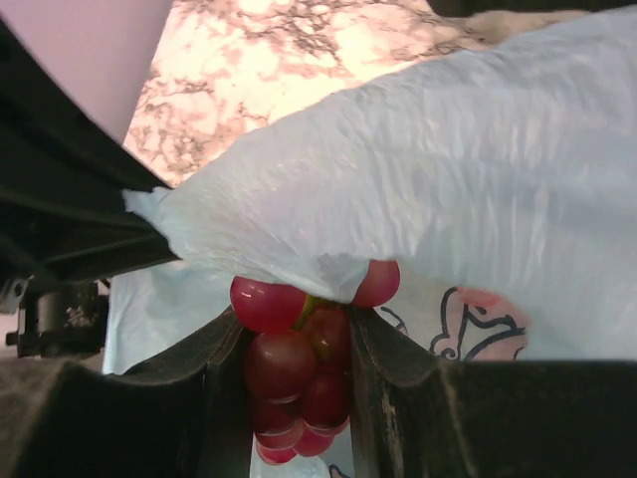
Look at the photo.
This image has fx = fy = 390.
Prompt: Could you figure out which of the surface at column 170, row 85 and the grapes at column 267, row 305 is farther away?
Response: the surface at column 170, row 85

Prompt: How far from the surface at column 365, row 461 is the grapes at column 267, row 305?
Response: approx. 0.045 metres

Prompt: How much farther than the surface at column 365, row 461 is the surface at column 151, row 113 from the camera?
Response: approx. 0.492 metres

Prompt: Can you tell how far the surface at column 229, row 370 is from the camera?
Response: approx. 0.088 metres

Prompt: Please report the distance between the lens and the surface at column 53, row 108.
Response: approx. 0.133 metres

